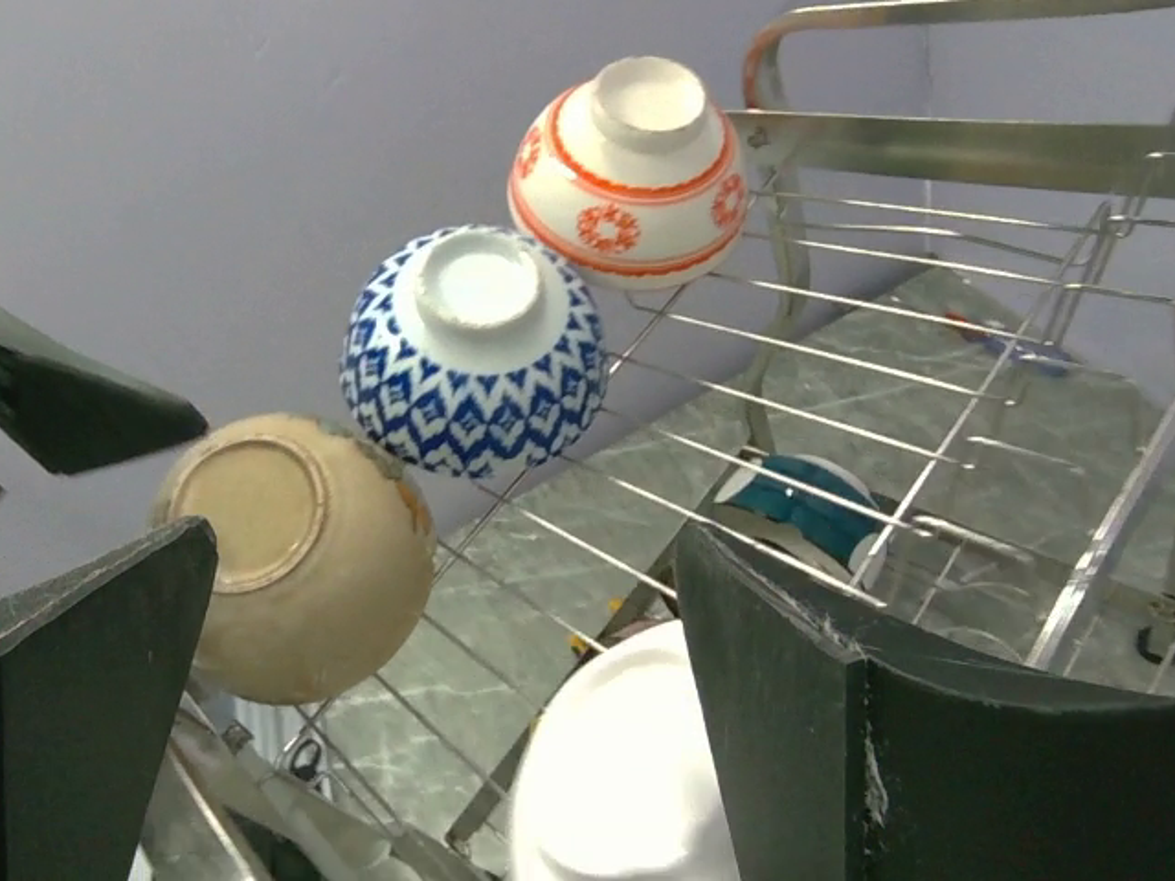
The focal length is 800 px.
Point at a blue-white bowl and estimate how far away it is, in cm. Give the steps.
Pixel: (474, 362)
Endpoints: (349, 326), (607, 378)
Span in pixels = √((607 - 349)² + (378 - 326)²) = 263 px
Actual span ≈ 10.6 cm
Distance = focal length × actual span / span in pixels = 800 × 10.6 / 263 = 32.2 cm
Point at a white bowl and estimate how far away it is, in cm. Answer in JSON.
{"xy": [614, 808], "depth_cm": 17.1}
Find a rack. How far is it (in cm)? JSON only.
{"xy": [1019, 588], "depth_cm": 54.1}
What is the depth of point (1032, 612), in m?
0.53
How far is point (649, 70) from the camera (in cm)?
33.7
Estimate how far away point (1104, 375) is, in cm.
60.9
